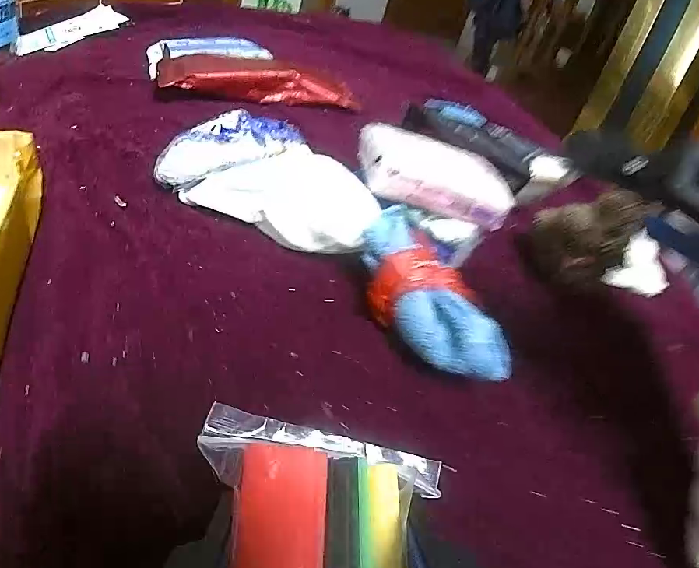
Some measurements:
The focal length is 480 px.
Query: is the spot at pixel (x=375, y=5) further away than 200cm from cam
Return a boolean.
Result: true
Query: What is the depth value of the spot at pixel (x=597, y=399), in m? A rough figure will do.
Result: approximately 0.22m
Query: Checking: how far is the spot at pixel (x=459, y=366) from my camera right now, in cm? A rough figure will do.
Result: approximately 19cm
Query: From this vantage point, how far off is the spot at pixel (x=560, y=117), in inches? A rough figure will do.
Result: approximately 107in
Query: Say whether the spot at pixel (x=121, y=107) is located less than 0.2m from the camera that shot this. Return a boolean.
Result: false
